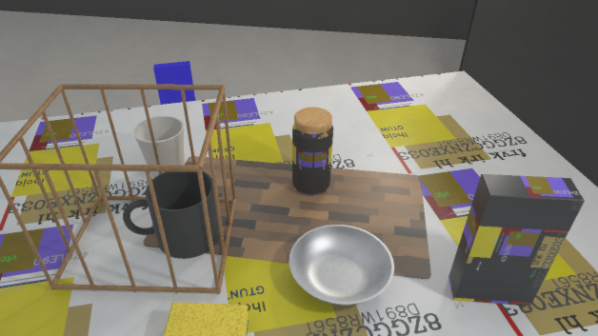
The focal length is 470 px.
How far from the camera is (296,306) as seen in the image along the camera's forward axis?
22.74 inches

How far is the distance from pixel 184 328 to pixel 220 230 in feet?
0.44

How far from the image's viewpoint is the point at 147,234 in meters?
0.64

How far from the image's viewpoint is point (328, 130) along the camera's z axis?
2.236 ft

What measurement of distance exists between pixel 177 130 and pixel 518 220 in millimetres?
522

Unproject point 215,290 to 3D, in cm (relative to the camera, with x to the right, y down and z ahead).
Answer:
(-10.6, 15.5, 58.3)

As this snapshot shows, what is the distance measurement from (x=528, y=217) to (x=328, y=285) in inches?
9.64

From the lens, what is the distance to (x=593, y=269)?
0.63 metres

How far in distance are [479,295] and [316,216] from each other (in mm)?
244

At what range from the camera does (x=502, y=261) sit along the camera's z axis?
54.0 centimetres

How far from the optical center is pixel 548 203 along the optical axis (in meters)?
0.48

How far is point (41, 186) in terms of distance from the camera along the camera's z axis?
0.56 metres

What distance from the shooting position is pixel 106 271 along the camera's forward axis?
61.5 centimetres

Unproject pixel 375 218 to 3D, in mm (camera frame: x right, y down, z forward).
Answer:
(113, 75, 703)

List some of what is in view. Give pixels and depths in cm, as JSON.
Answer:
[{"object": "jar", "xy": [311, 150], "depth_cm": 68.3}, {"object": "mug", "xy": [183, 222], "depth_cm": 59.3}, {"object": "sponge", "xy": [206, 332], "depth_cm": 50.9}, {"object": "bowl", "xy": [341, 264], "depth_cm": 62.6}]
